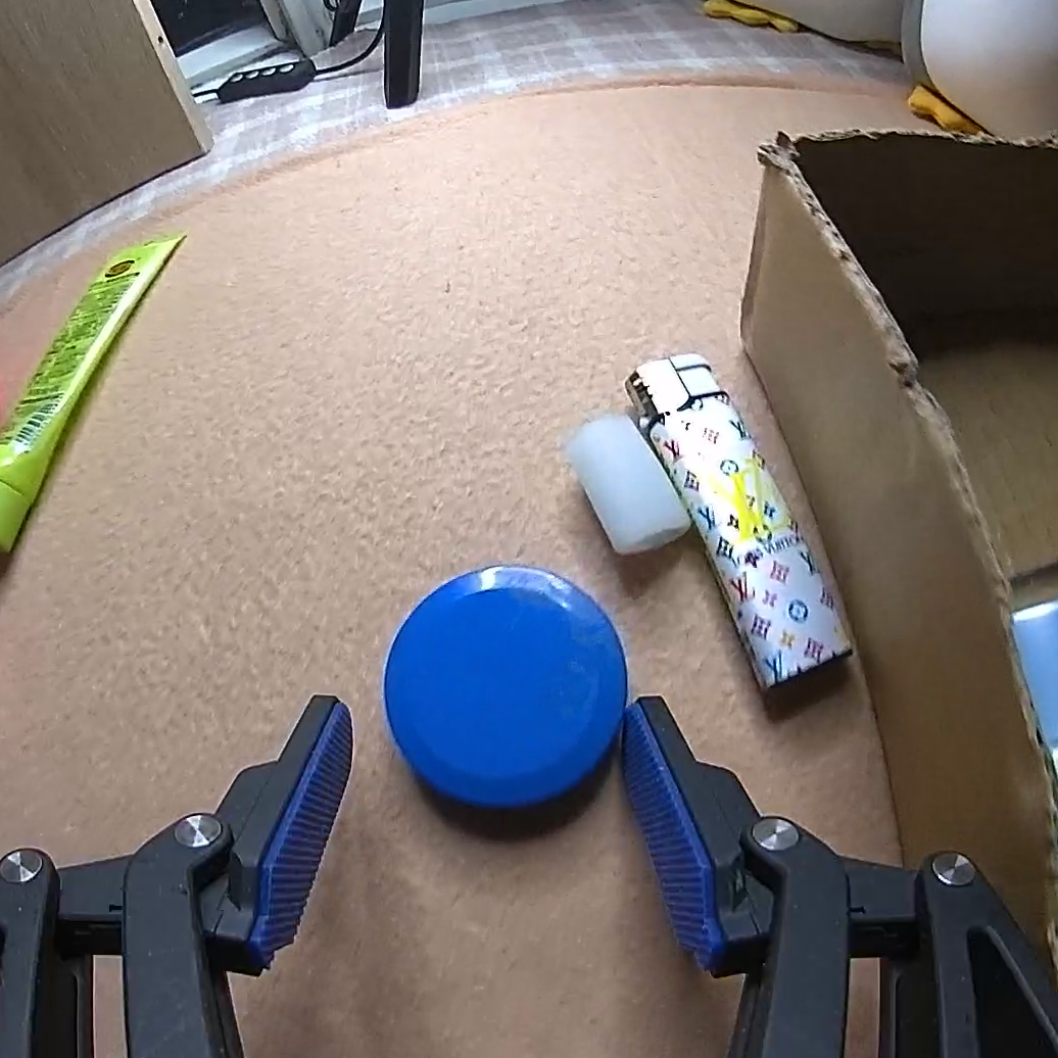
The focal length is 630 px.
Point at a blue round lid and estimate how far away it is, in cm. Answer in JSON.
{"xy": [507, 676], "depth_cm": 12.3}
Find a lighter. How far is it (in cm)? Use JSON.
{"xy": [784, 612], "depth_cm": 12.1}
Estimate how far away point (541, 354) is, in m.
0.170
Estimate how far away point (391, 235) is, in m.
0.203
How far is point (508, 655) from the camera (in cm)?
12.5
